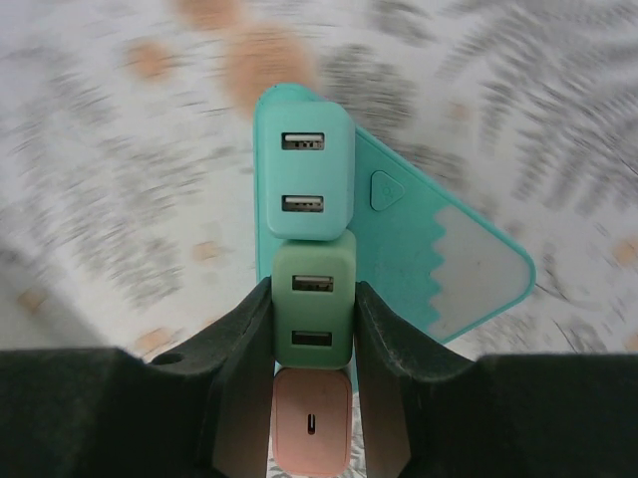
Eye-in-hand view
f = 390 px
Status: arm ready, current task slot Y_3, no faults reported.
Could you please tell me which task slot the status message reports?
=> Y_3
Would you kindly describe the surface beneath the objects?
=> A white surface with a floral and leaf pattern
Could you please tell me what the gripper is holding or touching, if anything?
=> A green block with two USB-style ports
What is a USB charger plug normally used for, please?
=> Charging electronic devices
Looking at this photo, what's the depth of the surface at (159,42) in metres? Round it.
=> 0.17
